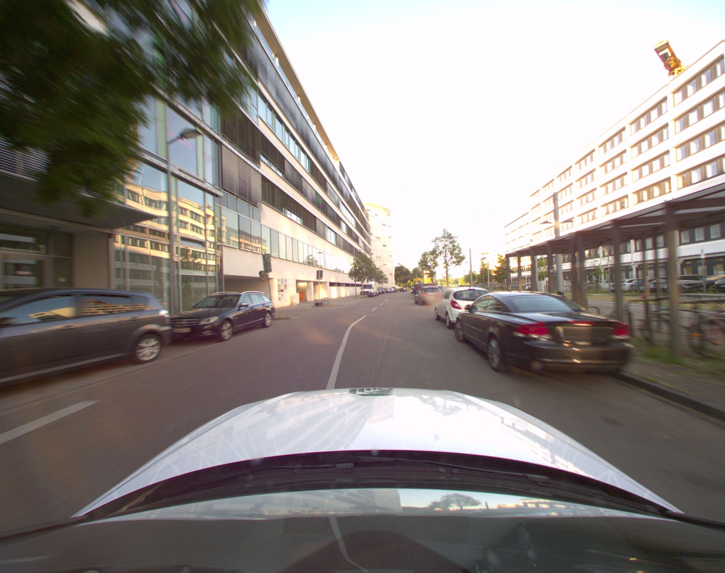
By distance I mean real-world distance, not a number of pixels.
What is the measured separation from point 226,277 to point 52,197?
46.6 feet

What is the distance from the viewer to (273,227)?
21.7m

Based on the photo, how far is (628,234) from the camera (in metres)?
7.45

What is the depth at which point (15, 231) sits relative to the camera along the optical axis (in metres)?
9.08

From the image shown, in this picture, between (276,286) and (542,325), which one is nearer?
(542,325)

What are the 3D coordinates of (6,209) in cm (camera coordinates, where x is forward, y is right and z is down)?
(700, -931, -192)

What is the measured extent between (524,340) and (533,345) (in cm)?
13

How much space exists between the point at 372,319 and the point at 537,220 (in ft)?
223

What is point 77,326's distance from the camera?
4.56 metres

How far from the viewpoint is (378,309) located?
60.9 feet

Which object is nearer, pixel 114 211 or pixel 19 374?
pixel 19 374

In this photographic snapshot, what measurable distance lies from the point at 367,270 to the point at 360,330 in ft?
97.5

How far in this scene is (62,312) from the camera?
5.34 meters

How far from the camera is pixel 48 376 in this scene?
421 centimetres

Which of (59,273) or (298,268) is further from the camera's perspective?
(298,268)

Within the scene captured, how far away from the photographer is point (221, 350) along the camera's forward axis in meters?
7.17

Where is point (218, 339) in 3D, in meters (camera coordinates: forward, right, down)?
(7.91, -4.34, 1.57)

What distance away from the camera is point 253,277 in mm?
19488

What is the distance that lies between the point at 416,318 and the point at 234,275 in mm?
11422

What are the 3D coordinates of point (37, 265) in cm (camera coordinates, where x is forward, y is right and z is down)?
(1025, -1245, -73)

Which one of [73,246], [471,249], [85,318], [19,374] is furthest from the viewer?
[471,249]

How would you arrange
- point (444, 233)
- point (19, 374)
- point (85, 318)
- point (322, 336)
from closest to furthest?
point (19, 374), point (85, 318), point (322, 336), point (444, 233)

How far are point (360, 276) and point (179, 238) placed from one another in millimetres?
25938
